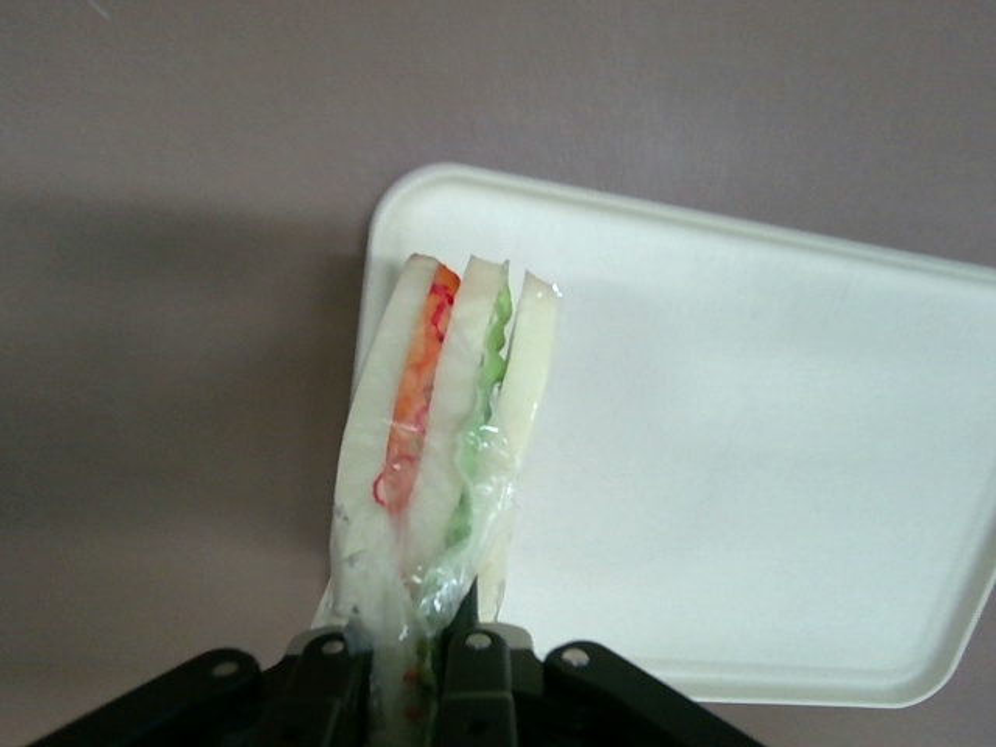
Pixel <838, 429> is 0 centimeters above the work surface.
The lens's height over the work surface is 29 centimeters.
